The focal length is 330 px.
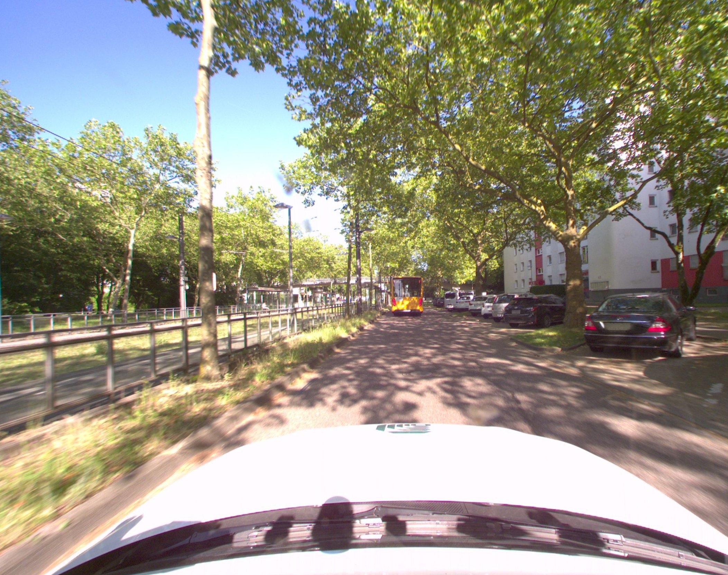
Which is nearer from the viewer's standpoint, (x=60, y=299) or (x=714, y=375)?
(x=714, y=375)

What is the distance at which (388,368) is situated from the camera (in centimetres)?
715

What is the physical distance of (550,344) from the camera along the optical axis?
27.8 feet

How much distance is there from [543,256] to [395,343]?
140ft

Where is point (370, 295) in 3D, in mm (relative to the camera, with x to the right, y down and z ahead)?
(762, 675, 30051)

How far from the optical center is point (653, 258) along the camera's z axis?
84.5ft

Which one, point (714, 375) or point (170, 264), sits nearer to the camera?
point (714, 375)

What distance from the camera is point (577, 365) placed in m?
6.46

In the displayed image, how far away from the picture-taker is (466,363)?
7279 mm

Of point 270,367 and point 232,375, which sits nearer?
point 232,375

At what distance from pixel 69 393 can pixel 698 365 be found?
10.3 m

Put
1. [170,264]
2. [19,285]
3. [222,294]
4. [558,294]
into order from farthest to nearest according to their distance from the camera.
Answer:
[222,294], [170,264], [19,285], [558,294]

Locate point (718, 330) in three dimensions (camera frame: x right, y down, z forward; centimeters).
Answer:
(1056, 126, 885)

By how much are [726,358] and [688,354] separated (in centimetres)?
61

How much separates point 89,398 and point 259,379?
6.90 feet

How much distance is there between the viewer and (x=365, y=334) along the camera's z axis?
44.8 feet

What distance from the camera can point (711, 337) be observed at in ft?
26.8

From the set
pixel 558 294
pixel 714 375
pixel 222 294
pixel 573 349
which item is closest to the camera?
pixel 714 375

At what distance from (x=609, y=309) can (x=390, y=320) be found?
15203 millimetres

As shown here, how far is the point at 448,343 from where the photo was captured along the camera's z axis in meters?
10.6

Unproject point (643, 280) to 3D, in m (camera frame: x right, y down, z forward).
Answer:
(23.53, -0.57, 25.69)

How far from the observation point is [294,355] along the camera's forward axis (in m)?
7.93

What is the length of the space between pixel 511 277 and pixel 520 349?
52.1m
